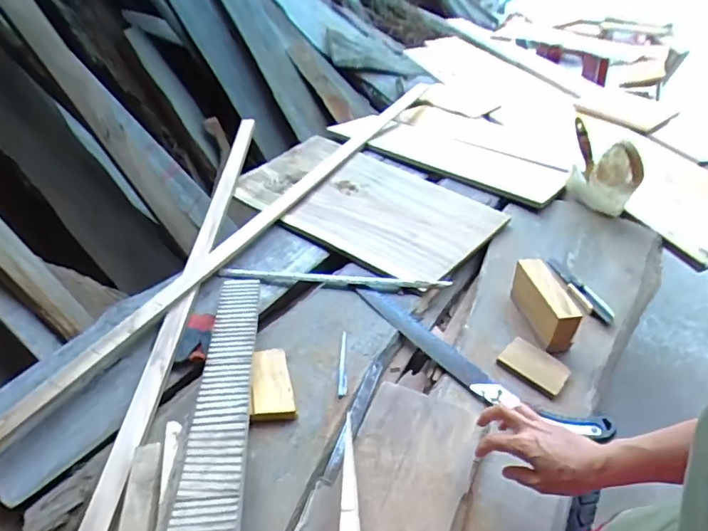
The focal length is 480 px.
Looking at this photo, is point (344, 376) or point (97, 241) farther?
point (97, 241)

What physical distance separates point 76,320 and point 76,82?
56.5 cm

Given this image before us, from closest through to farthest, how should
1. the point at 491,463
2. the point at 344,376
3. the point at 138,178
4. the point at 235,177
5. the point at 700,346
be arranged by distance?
the point at 491,463 < the point at 344,376 < the point at 235,177 < the point at 138,178 < the point at 700,346

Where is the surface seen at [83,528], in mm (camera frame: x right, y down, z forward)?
(-335, 326, 597)

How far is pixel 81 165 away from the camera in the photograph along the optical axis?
133.6cm

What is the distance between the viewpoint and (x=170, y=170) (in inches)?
53.23

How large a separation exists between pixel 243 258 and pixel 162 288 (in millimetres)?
165

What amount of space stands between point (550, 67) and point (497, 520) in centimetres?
223.2

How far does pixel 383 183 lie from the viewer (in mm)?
1167

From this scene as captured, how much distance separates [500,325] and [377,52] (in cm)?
200.5

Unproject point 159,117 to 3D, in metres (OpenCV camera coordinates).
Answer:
(-0.654, -0.496, 1.616)

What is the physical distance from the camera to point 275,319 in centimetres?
86.3

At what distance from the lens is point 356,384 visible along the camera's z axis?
0.75 metres

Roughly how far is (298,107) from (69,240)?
0.88 m

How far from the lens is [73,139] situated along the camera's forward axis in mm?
1318

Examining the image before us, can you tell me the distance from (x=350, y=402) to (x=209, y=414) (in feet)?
0.67

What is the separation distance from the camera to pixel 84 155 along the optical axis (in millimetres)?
1335

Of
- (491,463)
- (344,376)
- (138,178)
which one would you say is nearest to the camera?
(491,463)

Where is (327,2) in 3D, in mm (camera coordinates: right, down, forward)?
(-127, -1248, 2284)

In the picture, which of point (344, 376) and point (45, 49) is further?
point (45, 49)

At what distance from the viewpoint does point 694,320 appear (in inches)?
63.24

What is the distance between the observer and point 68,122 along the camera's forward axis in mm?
1308

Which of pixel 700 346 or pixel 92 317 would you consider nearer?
pixel 92 317
